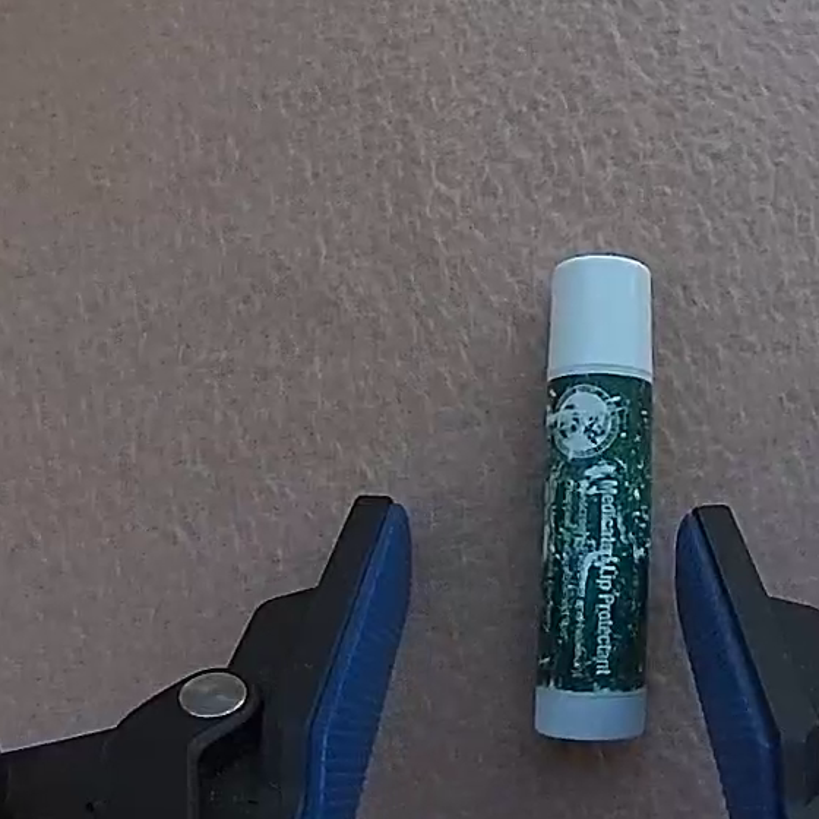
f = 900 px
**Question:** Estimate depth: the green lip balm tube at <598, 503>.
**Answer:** Approximately 12 centimetres.

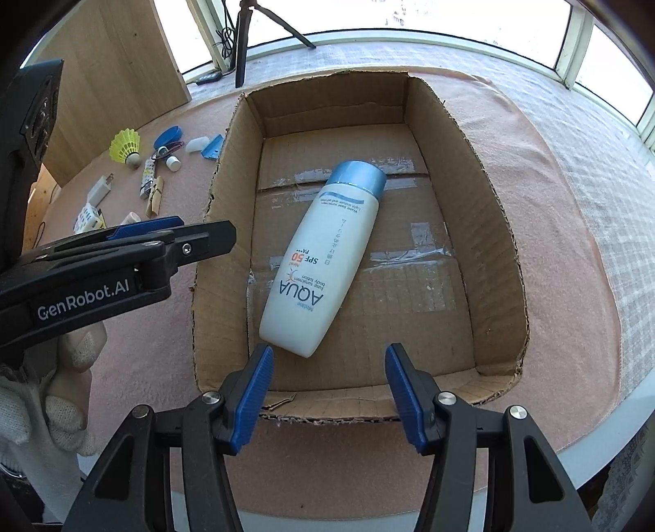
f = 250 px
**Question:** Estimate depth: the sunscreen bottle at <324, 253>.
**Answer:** Approximately 15 centimetres.

